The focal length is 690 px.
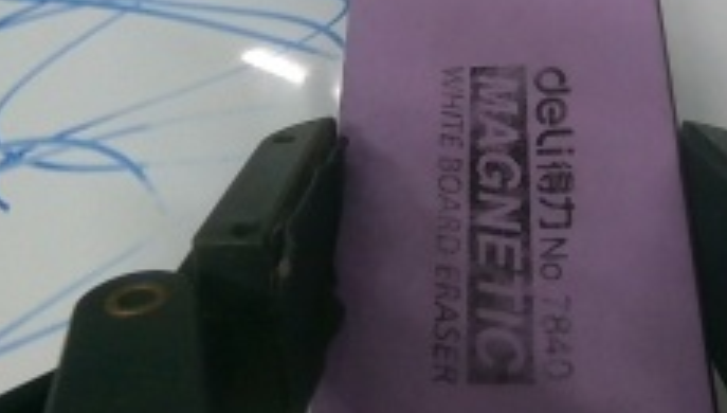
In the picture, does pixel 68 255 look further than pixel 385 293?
Yes

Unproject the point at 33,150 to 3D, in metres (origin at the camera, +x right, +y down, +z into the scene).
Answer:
(-0.069, -0.012, 0.151)

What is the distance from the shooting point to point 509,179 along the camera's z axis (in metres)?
0.087

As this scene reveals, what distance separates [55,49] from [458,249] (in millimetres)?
117

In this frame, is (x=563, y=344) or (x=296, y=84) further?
(x=296, y=84)

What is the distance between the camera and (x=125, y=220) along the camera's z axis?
14.1 centimetres

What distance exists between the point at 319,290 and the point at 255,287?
14 millimetres

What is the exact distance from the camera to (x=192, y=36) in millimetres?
153

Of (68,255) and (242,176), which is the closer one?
(242,176)

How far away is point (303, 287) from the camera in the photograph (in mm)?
79

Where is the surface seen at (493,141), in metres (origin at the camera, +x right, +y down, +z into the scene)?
(0.017, -0.009, 0.089)

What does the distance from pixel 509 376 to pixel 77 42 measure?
0.126 meters

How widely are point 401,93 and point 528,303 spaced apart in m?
0.033

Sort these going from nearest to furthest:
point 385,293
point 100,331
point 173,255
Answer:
point 100,331
point 385,293
point 173,255

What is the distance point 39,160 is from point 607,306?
12.1 cm

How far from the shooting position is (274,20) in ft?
0.492

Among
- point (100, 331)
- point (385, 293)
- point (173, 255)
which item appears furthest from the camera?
point (173, 255)

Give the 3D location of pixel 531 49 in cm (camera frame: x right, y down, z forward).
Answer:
(2.3, -2.1, 9.1)

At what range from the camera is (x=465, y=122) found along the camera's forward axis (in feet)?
0.297

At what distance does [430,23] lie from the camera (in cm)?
9.6

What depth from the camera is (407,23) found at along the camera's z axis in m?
0.097

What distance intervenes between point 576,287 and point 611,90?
26 millimetres

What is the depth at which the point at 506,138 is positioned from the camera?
0.089m
